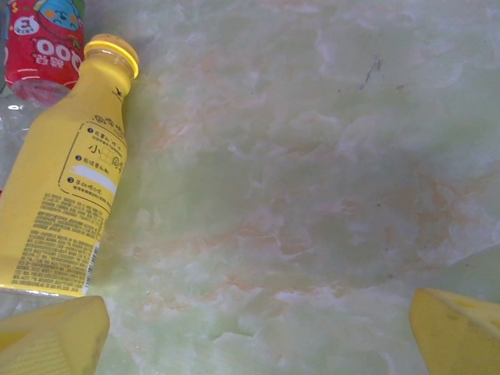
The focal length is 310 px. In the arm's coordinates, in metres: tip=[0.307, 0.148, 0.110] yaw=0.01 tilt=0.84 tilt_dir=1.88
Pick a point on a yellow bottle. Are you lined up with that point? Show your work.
Yellow bottle: at (56, 201)
Spot straight below the gripper: (311, 303)
Gap right in the picture ≈ -0.135 m
Gap up in the picture ≈ 0.060 m
Picture right, in the arm's axes = (cos(yaw), sin(yaw)) = (cos(0.01), sin(0.01)) = (1.000, 0.010)
Picture up, in the arm's axes = (-sin(yaw), cos(yaw)) = (-0.010, 1.000)
Move = gap right × picture right + gap up × picture up = -0.135 × (1.000, 0.010) + 0.060 × (-0.010, 1.000) = (-0.136, 0.059) m
Goal = tip + move = (0.307, 0.148) + (-0.136, 0.059) = (0.171, 0.207) m
Length of the move = √((-0.136)² + 0.059²) = 0.148 m
Lined up (within 0.02 m)? 0.148 ≥ 0.02, so no
